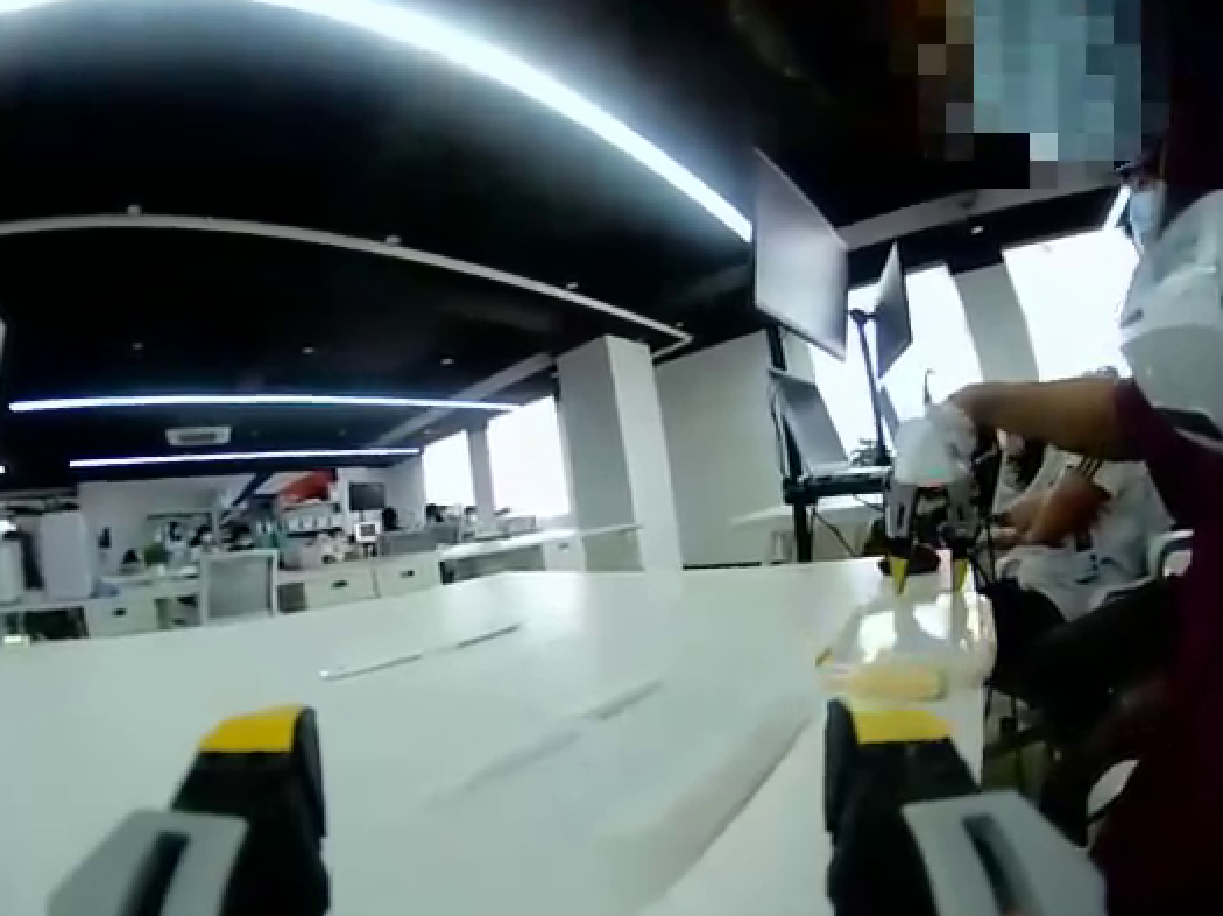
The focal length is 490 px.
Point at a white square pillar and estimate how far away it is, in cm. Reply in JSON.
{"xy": [609, 392], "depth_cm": 487.5}
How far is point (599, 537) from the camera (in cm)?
464.9
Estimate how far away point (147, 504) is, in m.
5.293
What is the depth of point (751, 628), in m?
0.508
